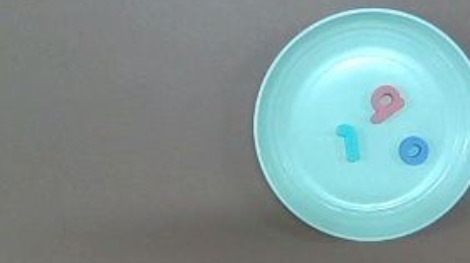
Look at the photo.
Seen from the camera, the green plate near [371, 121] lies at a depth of 56.7 centimeters.
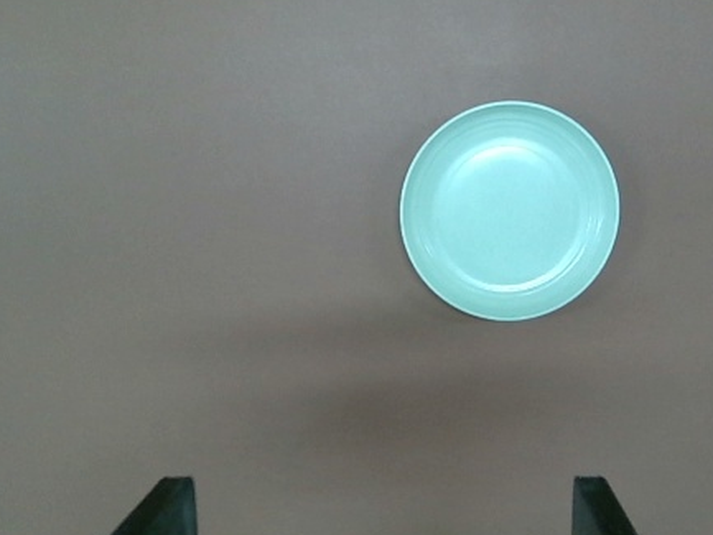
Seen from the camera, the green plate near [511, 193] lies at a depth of 59.0 centimeters.
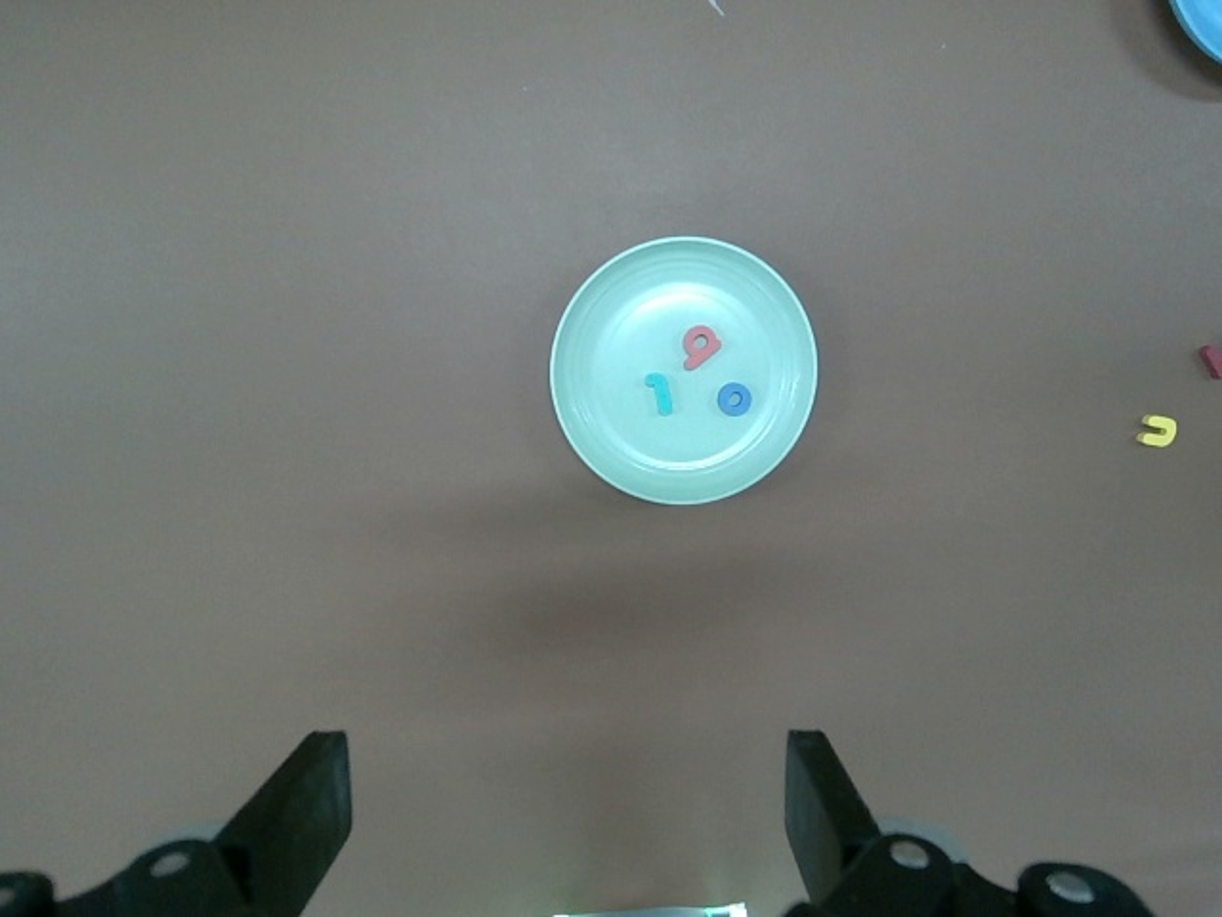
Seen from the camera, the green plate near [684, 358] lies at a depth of 56.4 centimeters.
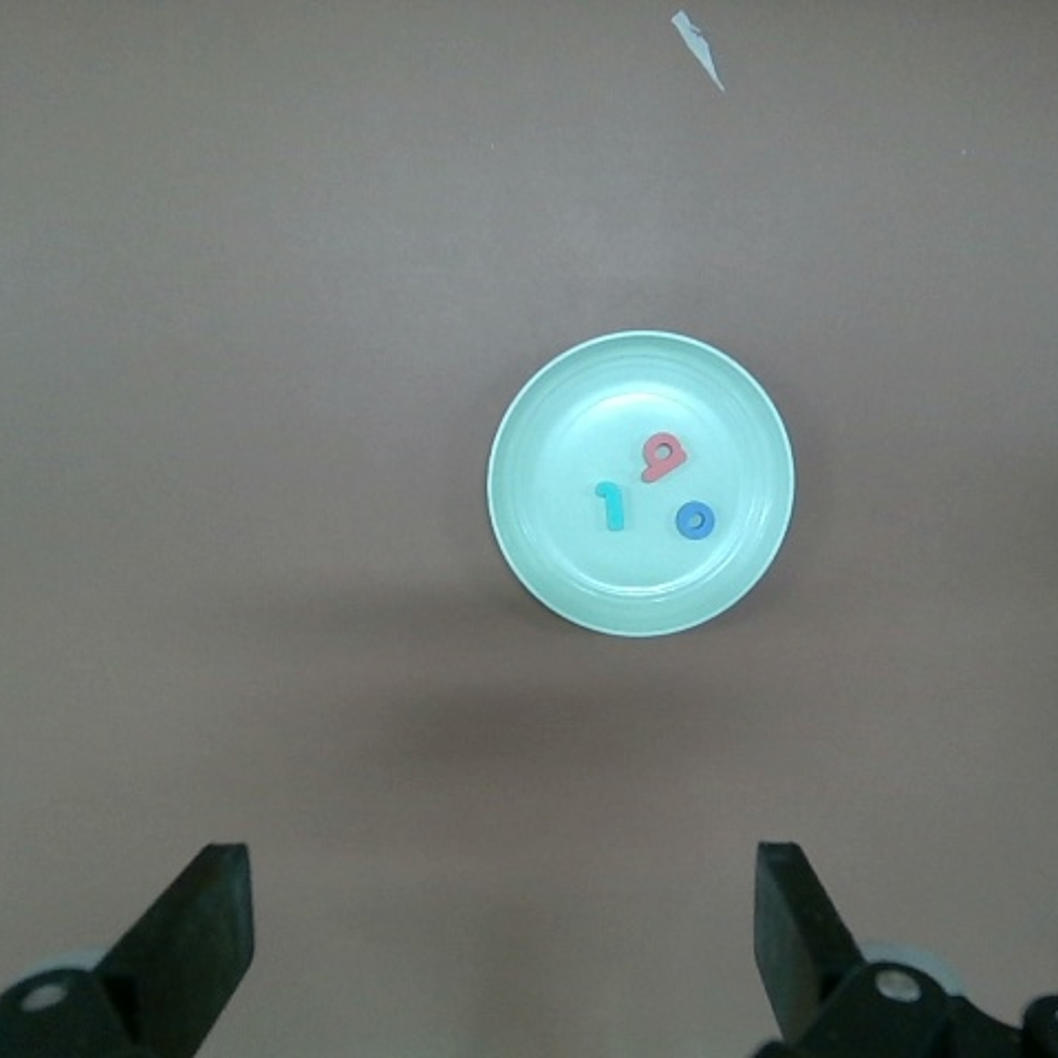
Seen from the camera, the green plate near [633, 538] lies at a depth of 57.4 centimeters.
